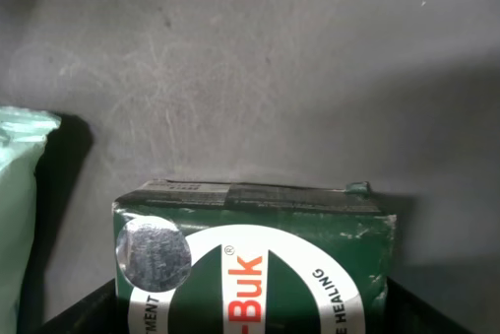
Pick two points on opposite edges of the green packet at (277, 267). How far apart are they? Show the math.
True span ≈ 6.1 cm
Endpoints: (117, 267), (388, 267)
Span in pixels = 388 - 117 = 271 px
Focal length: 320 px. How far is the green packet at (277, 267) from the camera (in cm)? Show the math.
Distance from the camera = focal length * true span / span in pixels = 320 * 6.1 / 271 = 7.2 cm
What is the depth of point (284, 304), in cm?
7.3
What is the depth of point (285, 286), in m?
0.07
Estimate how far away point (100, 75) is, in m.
0.09
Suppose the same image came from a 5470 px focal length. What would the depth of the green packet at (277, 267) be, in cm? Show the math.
Distance from the camera = focal length * true span / span in pixels = 5470 * 6.1 / 271 = 123.1 cm
